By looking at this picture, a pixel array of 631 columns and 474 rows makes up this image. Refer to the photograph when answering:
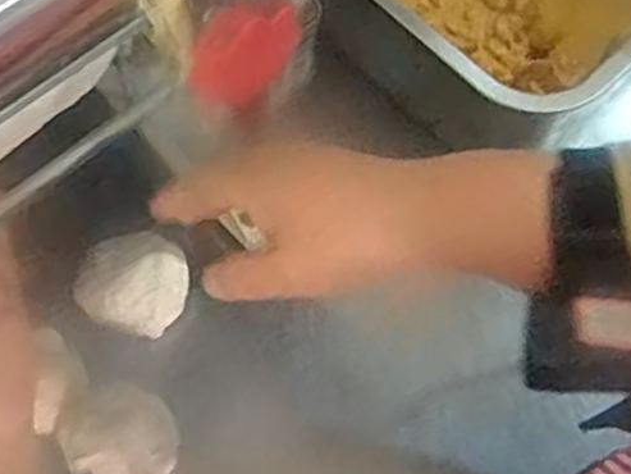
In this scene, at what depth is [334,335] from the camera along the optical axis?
60.1 cm

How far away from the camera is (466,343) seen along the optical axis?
57.6cm

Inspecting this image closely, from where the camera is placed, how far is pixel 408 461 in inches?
23.45

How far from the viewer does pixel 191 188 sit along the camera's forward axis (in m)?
0.426

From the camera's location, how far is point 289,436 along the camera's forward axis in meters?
0.609

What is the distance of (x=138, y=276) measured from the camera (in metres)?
0.593

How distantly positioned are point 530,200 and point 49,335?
14.19 inches

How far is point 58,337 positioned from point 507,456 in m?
0.300

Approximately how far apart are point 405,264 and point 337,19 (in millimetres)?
332

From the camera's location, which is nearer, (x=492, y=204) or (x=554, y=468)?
(x=492, y=204)

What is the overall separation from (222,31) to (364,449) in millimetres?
365

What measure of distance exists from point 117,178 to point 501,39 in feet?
0.922

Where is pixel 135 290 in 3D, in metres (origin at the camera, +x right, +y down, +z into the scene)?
(-0.118, 0.033, 0.589)

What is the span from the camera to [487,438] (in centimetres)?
57.7

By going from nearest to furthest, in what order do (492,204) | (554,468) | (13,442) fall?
(492,204), (13,442), (554,468)

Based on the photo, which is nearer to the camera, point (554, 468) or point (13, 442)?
point (13, 442)

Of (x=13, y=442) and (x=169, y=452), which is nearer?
(x=13, y=442)

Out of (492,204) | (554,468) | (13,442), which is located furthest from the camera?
(554,468)

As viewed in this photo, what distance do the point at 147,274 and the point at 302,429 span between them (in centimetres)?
14.6

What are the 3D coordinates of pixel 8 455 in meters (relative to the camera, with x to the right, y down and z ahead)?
(-0.133, 0.093, 0.399)

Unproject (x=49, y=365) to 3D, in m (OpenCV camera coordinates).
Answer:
(-0.169, 0.080, 0.580)

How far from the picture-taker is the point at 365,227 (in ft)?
1.208

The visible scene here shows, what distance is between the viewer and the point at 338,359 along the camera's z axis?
0.603 m
